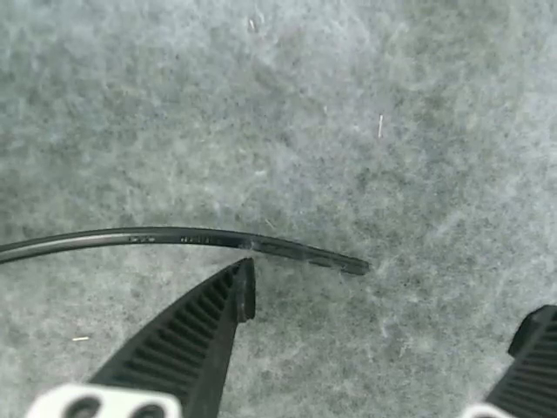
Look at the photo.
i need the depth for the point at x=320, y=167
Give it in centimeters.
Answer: Approx. 12.7 cm
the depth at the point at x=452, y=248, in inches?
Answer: Approx. 5.3 in
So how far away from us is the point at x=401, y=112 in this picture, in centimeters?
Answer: Approx. 12.9 cm
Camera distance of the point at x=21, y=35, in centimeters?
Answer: Approx. 11.6 cm
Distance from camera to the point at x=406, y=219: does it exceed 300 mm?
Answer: No
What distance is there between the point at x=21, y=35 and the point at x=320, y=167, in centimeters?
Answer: Approx. 9.8 cm
